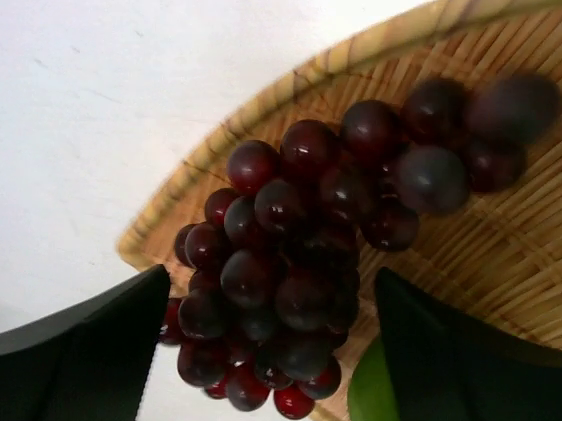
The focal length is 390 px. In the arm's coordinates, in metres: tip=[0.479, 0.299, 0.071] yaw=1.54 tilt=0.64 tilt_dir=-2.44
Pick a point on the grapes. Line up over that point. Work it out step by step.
Grapes: at (288, 254)
Going straight down, the gripper lands at: (271, 273)
Error right in the image ≈ 0.009 m
Error up in the image ≈ 0.012 m
Image right, in the arm's axes = (cos(yaw), sin(yaw)) = (cos(1.54), sin(1.54)) = (0.031, 1.000)
Image up, in the arm's axes = (-sin(yaw), cos(yaw)) = (-1.000, 0.031)
Move = error right × image right + error up × image up = 0.009 × (0.031, 1.000) + 0.012 × (-1.000, 0.031) = (-0.012, 0.009) m
New position = tip + move = (0.479, 0.299) + (-0.012, 0.009) = (0.467, 0.308) m
Distance to move = √((-0.012)² + 0.009²) = 0.015 m
Lined up before moving (within 0.02 m)? 0.015 < 0.02, so yes
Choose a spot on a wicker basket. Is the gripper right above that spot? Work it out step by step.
Wicker basket: at (529, 234)
Going straight down, the gripper lands at: (271, 273)
Error right in the image ≈ 0.083 m
Error up in the image ≈ 0.020 m
Image right, in the arm's axes = (cos(yaw), sin(yaw)) = (cos(1.54), sin(1.54)) = (0.031, 1.000)
Image up, in the arm's axes = (-sin(yaw), cos(yaw)) = (-1.000, 0.031)
Move = error right × image right + error up × image up = 0.083 × (0.031, 1.000) + 0.020 × (-1.000, 0.031) = (-0.017, 0.084) m
New position = tip + move = (0.479, 0.299) + (-0.017, 0.084) = (0.462, 0.383) m
Distance to move = √((-0.017)² + 0.084²) = 0.086 m
Lined up (within 0.02 m)? 0.086 ≥ 0.02, so no
